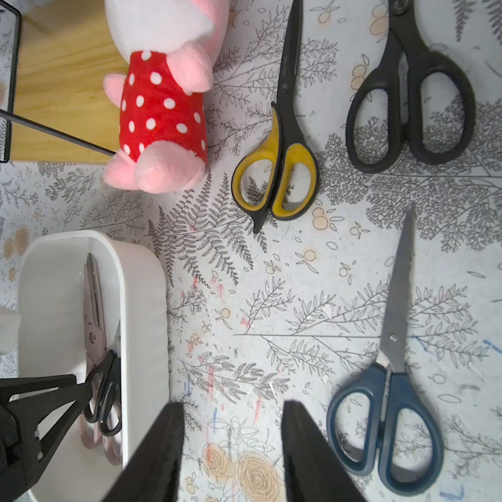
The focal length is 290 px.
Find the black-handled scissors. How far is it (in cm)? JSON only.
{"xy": [426, 62], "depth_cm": 18.3}
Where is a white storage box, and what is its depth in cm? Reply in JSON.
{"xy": [77, 478], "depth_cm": 30.2}
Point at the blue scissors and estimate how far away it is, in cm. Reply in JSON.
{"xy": [380, 437], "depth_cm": 19.3}
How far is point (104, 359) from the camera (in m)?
0.313
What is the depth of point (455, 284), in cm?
18.0
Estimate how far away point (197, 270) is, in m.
0.276
